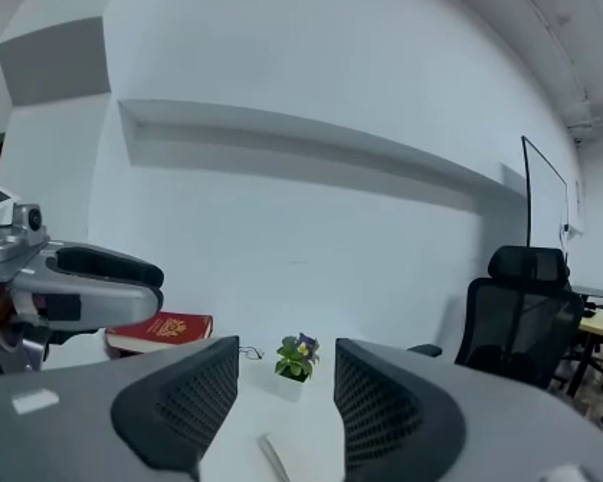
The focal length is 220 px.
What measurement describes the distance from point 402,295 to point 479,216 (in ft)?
2.161

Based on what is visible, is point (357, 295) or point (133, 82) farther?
point (357, 295)

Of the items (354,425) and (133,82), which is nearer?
(354,425)

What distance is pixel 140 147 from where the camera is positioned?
562 mm

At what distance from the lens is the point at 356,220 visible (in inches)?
30.84

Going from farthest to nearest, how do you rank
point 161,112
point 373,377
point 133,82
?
point 161,112 → point 133,82 → point 373,377

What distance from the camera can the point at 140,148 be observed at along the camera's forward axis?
563 mm

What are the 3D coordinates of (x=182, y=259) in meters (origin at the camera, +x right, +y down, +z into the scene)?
(-0.377, 0.060, 0.629)

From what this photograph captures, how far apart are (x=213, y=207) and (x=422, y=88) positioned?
34.83 inches

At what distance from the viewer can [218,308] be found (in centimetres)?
66.7

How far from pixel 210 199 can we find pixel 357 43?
73.7 centimetres

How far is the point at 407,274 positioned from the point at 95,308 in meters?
0.964

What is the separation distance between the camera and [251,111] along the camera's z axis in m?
0.522

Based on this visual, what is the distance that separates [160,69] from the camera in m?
0.422

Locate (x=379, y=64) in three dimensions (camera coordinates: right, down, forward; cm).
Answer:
(28.0, -61.5, 61.7)

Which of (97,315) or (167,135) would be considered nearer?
(97,315)

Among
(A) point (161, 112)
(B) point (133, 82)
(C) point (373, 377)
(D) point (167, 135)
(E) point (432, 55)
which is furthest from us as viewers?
(E) point (432, 55)

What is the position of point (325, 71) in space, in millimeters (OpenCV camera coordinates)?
(81, -515, 560)

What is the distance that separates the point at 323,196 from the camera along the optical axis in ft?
2.438

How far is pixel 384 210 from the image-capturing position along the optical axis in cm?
81.6

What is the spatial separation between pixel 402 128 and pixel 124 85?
0.842 metres

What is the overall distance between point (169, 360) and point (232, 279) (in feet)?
2.078

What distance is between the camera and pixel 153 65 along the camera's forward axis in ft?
1.356
